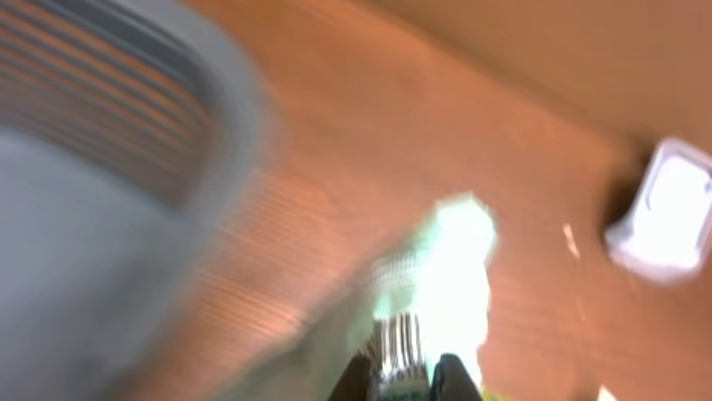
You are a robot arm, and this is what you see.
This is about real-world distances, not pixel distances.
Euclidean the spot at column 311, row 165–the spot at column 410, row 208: 0.119 m
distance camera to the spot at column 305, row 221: 0.521 m
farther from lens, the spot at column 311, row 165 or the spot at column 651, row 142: The spot at column 651, row 142
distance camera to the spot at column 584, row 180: 0.617 m
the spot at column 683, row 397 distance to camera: 0.552 m
